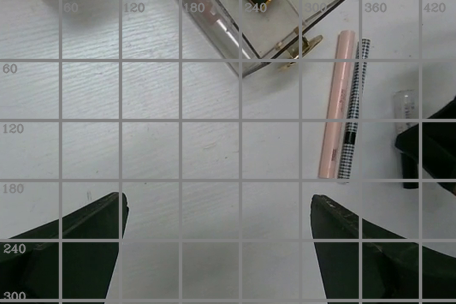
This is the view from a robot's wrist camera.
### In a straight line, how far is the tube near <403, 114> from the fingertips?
approximately 9.7in

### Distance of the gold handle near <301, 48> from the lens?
approximately 9.8in

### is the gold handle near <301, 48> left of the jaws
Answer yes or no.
no

